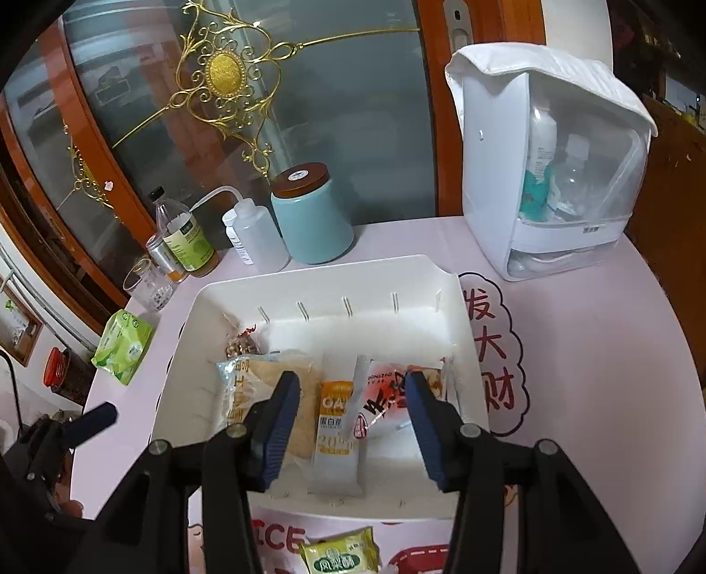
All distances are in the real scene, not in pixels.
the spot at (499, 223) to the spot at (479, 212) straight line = 2.2 inches
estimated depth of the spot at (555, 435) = 7.9 inches
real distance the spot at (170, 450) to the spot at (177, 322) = 17.8 inches
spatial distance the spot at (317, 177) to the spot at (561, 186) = 12.5 inches
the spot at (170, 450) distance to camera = 2.3 inches
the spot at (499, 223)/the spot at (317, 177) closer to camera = the spot at (499, 223)
